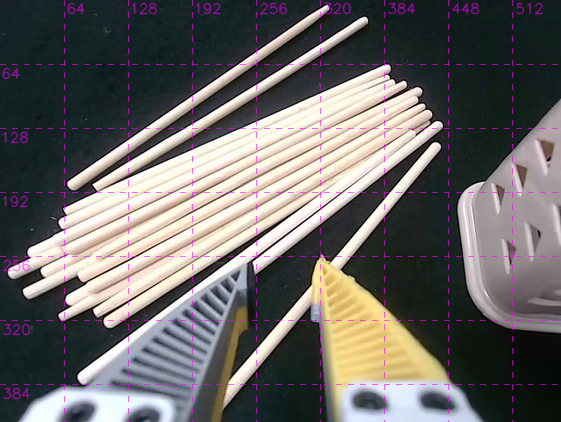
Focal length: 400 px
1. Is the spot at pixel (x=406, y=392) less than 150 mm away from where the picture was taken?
yes
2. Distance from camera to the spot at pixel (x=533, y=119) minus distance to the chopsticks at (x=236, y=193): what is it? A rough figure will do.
approximately 32 mm
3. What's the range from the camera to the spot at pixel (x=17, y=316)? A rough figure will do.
approximately 172 mm
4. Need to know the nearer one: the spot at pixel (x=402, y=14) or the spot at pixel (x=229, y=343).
the spot at pixel (x=229, y=343)
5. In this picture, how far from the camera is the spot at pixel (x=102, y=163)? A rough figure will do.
approximately 202 mm
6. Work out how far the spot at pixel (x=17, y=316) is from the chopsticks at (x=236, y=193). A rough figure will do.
approximately 109 mm
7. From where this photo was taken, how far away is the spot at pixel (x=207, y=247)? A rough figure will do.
approximately 183 mm
